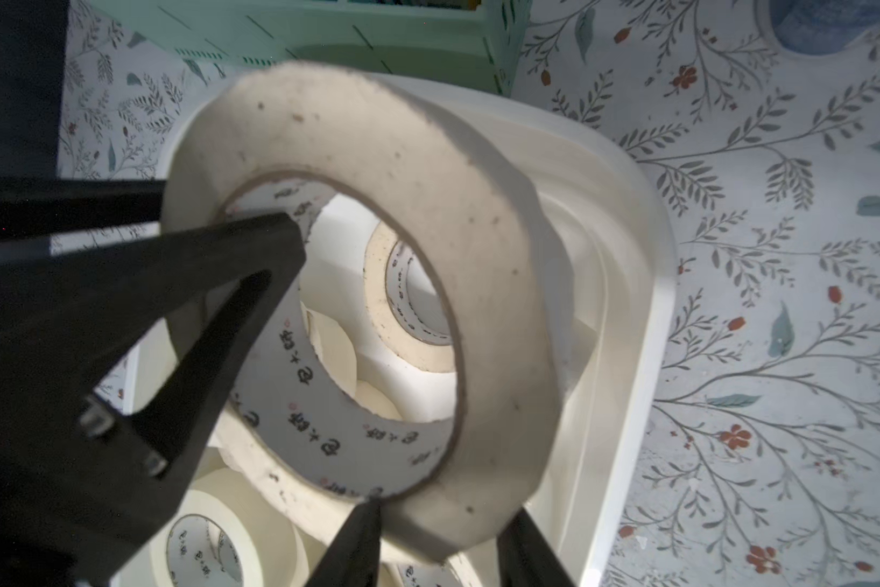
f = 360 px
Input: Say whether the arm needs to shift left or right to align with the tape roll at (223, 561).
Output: Looks like left.
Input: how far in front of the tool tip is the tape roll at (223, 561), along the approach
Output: Approximately 12.7 cm.
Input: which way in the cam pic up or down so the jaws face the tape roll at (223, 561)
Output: Down, toward the tape roll at (223, 561).
